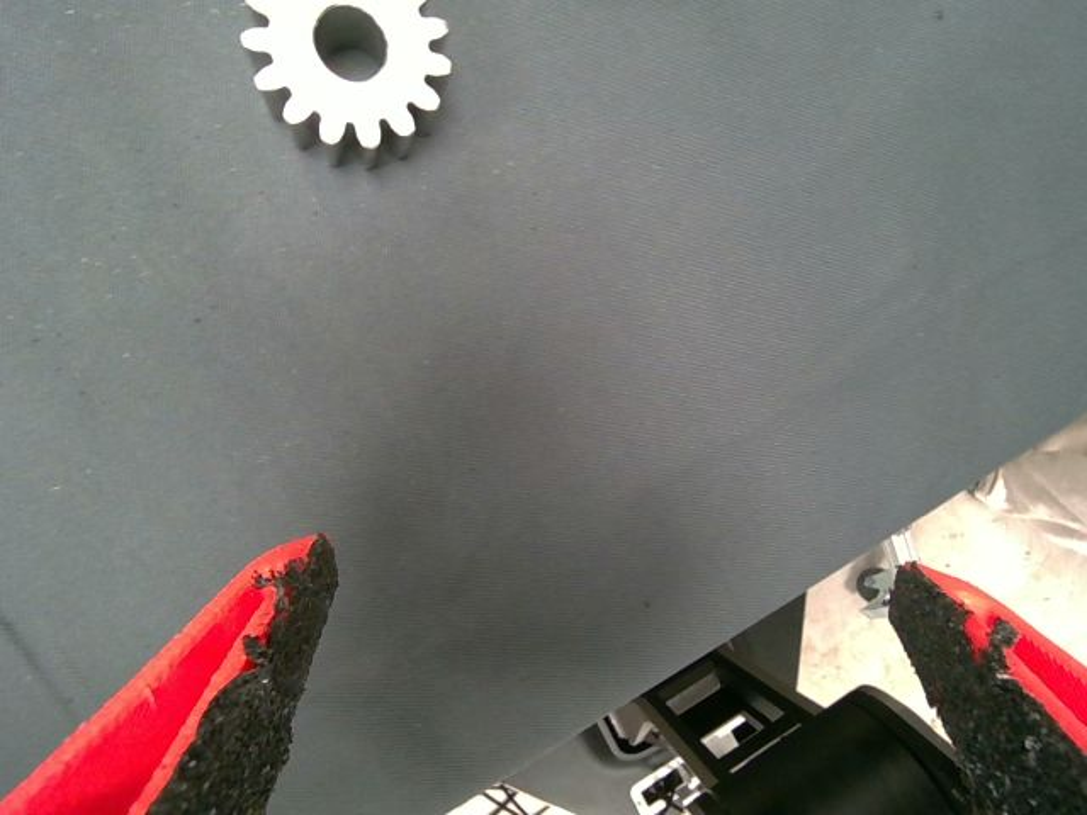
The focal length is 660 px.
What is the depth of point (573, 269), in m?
0.180
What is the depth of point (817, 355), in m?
0.206
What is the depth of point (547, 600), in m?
0.193
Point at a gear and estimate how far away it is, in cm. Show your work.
Position in the image: (303, 38)
Edge pixels: (255, 81), (432, 81)
Span in the image = 432 − 255 = 177 px
True span ≈ 3.6 cm
Distance from the camera = focal length × true span / span in the image = 660 × 3.6 / 177 = 13.4 cm
